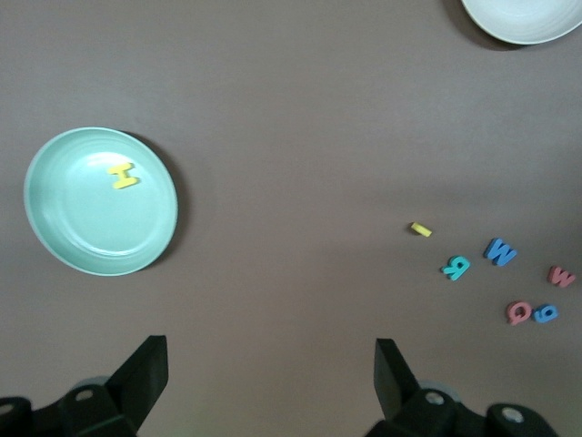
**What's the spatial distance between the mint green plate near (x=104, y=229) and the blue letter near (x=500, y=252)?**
56.6 centimeters

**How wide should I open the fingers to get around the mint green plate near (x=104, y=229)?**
19.9 centimeters

